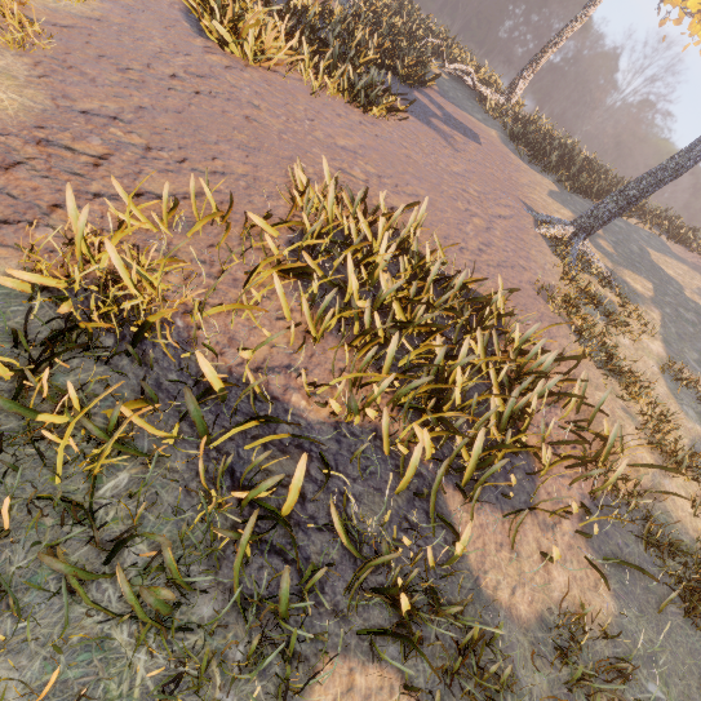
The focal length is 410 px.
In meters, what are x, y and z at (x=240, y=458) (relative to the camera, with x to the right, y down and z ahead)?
(-0.99, 0.99, 3.73)

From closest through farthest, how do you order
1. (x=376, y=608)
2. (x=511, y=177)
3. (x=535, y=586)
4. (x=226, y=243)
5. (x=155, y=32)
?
(x=376, y=608), (x=535, y=586), (x=226, y=243), (x=155, y=32), (x=511, y=177)

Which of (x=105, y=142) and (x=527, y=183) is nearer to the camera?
(x=105, y=142)

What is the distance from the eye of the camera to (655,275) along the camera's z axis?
52.4 feet

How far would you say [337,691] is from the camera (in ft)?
9.61

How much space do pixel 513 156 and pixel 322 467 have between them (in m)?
19.4

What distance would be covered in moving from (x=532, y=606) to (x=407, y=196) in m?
8.34

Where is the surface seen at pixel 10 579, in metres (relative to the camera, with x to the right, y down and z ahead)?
(-1.97, 1.33, 2.40)

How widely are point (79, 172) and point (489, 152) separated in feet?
53.1

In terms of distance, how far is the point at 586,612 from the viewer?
13.6 ft

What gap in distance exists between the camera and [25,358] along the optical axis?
338cm

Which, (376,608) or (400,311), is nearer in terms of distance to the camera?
(376,608)

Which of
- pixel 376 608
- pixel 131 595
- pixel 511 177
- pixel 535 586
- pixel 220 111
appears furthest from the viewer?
pixel 511 177

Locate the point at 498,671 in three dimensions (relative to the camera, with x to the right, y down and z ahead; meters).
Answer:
(1.34, 2.89, 3.57)

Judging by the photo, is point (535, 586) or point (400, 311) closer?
point (535, 586)

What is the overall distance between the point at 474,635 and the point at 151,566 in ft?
8.94

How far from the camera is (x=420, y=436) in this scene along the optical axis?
4392 millimetres

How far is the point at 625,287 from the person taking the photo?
1221 centimetres

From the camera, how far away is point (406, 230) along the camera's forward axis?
7.25 meters

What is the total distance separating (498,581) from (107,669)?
351 cm

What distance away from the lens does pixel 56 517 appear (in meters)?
2.84

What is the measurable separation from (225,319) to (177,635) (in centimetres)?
300

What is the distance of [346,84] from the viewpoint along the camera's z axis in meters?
11.7
